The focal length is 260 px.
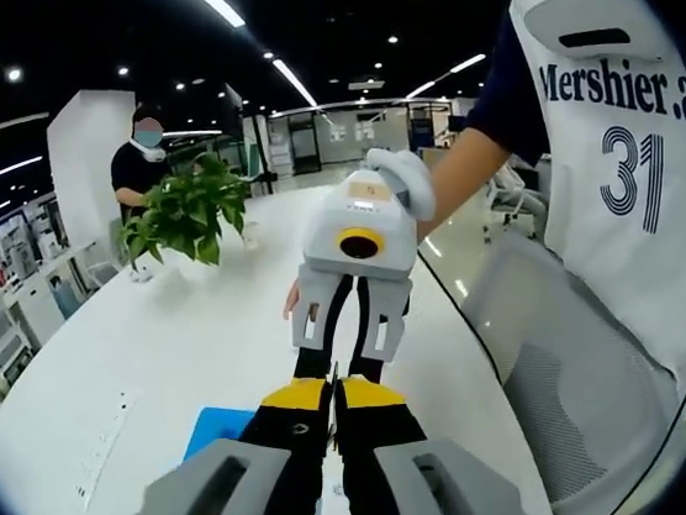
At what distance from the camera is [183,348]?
0.41 meters

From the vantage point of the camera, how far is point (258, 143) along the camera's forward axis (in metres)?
1.68

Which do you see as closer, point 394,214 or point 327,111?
point 394,214

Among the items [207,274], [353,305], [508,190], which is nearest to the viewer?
[353,305]

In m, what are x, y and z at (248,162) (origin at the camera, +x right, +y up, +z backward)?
(-0.660, 0.676, -1.672)

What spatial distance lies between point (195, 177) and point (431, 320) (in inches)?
25.48

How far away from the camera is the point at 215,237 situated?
0.59m

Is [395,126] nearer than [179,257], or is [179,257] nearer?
[179,257]

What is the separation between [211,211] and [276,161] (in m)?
5.74

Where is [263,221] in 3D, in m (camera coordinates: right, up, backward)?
(-0.361, 0.164, -1.139)

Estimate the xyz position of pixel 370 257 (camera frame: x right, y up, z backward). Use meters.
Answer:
(0.017, 0.000, -0.163)

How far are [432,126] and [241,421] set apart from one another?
6.56 m

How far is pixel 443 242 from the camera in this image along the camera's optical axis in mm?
2607

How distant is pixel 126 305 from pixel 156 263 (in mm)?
322

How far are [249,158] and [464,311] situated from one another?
1708 mm

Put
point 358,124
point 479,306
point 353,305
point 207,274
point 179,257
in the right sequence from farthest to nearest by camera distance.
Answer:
point 358,124 → point 179,257 → point 207,274 → point 353,305 → point 479,306

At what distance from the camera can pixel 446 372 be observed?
32.3cm

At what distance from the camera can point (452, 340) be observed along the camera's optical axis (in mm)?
376

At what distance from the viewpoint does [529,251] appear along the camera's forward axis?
0.33 m

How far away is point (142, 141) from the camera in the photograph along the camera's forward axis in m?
1.02

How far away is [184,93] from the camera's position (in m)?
3.04

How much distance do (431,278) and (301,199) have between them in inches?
42.14

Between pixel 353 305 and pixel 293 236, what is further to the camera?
pixel 293 236
